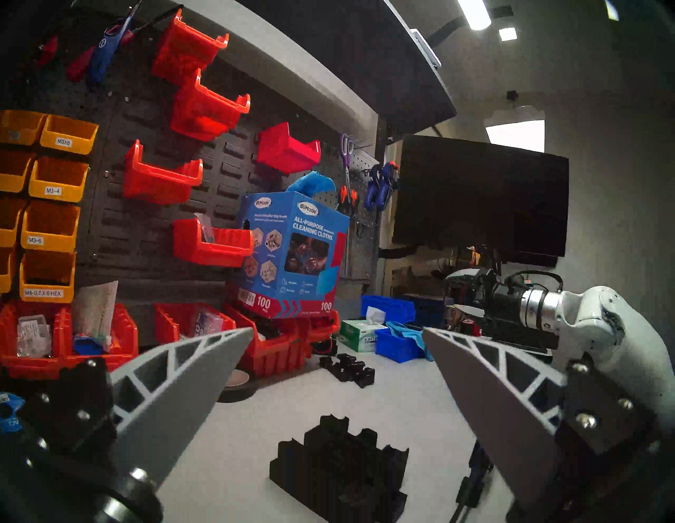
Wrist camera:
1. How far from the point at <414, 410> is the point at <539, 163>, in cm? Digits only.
89.1
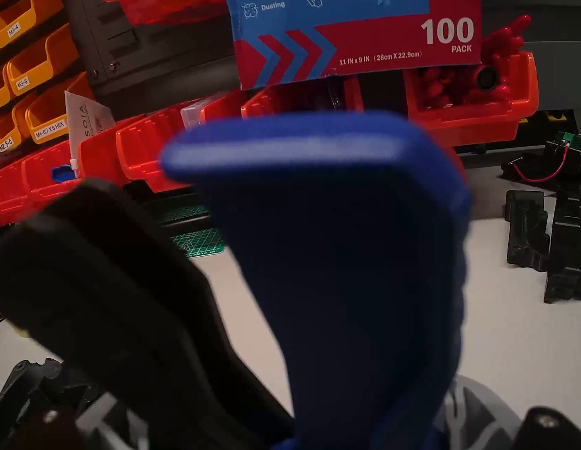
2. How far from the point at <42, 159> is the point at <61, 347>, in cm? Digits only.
45.7
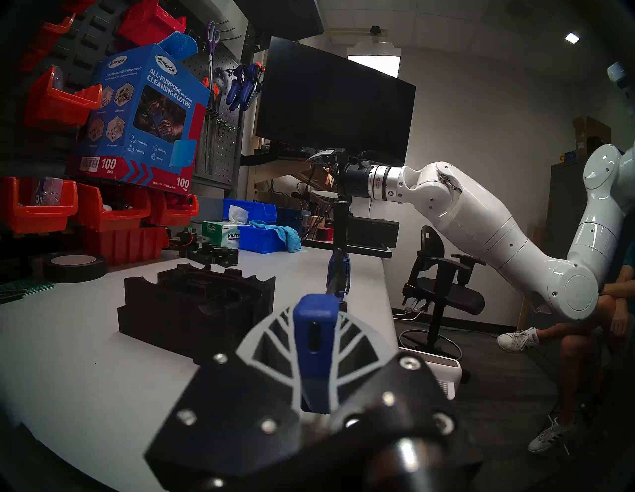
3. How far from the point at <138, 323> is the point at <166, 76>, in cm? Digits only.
41.0
